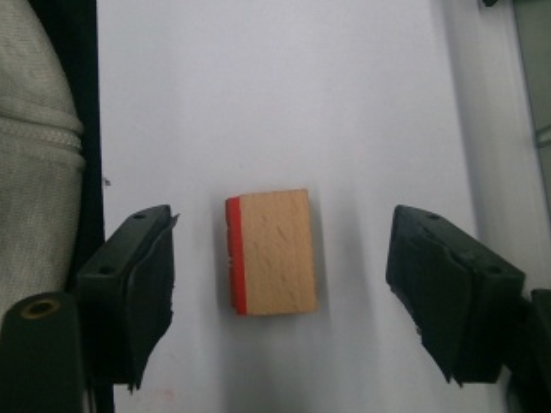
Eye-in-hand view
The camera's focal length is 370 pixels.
**Of the surface at 278,231 and the surface at 269,76, which has the smaller depth? Answer in a sentence.**
The surface at 278,231 and the surface at 269,76 differ in depth, and the closer of them is the surface at 278,231.

**In this picture, how far from the camera is the surface at 343,123? Answer in a sentence.**
The estimated depth of the surface at 343,123 from the camera is 129 mm.

**Locate a pale wooden block with one point.**
274,252

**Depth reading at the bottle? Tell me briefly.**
I don't see a bottle.

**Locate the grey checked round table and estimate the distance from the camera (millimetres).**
I can't tell, because I don't see any grey checked round table.

